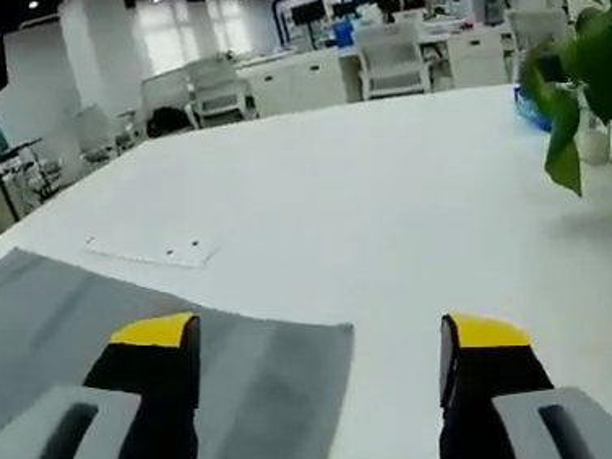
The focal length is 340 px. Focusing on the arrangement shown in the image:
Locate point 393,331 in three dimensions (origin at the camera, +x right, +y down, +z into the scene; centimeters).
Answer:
(6.0, 7.3, 22.8)

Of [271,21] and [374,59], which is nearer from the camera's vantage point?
[374,59]

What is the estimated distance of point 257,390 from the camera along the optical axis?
0.696 ft

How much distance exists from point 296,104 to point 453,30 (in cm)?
137.2

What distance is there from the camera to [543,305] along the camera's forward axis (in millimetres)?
196

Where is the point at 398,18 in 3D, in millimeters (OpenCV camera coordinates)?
(818, -1803, 2502)

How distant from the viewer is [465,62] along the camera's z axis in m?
1.97

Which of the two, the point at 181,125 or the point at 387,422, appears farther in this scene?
the point at 181,125

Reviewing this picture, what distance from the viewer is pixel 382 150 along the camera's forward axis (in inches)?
20.04

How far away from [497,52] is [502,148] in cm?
205.5

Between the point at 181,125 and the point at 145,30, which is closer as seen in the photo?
the point at 181,125

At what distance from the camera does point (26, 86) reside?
3.34 m

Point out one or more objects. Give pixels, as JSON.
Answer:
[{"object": "towel", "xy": [98, 347]}]

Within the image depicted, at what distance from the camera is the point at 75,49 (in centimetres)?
335.5

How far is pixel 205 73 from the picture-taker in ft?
8.72

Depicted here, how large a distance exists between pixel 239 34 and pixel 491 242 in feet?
19.56

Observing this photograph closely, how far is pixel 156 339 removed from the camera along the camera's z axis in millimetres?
91

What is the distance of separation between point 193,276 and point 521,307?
0.30 metres
